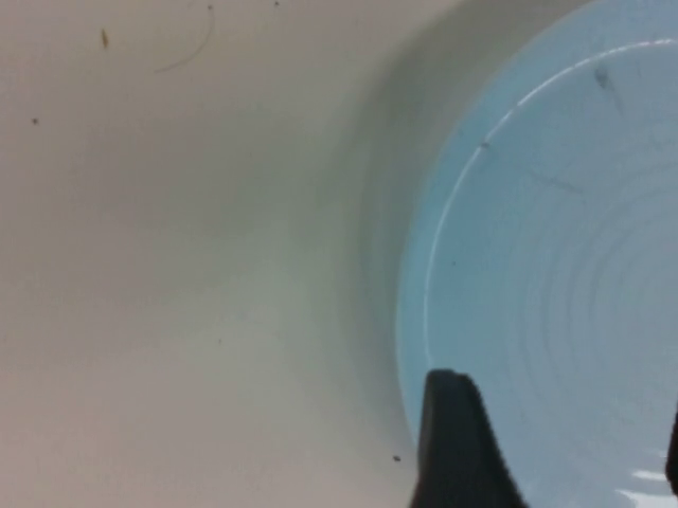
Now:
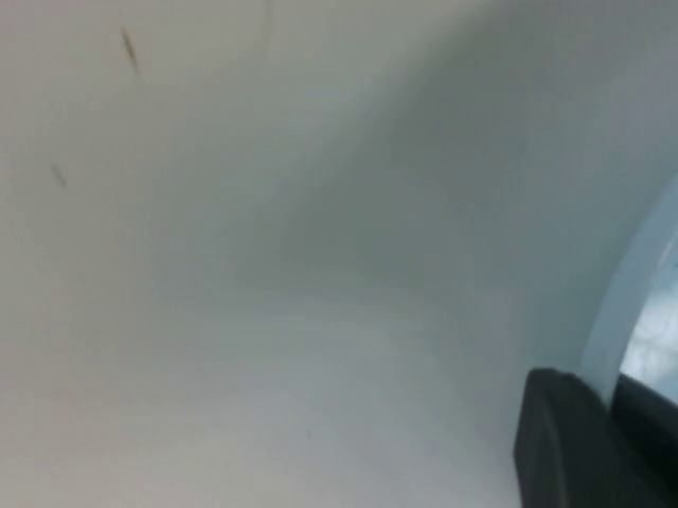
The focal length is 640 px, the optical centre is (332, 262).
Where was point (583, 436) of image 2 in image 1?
on the gripper
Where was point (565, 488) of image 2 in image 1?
on the gripper
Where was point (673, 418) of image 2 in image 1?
on the gripper
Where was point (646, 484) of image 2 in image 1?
on the gripper
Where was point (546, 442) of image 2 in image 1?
on the gripper
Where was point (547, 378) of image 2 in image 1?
on the gripper
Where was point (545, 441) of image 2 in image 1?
on the gripper
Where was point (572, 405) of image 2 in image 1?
on the gripper
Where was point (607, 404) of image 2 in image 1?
on the gripper
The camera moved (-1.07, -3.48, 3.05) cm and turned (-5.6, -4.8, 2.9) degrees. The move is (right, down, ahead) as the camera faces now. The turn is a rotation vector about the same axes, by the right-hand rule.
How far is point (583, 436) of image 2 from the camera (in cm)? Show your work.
Same point in image 1: it moves with the camera, so can't triangulate
Estimated depth ≈ 8.8 cm
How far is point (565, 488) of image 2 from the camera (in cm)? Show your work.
Same point in image 1: it moves with the camera, so can't triangulate
Estimated depth ≈ 7.8 cm
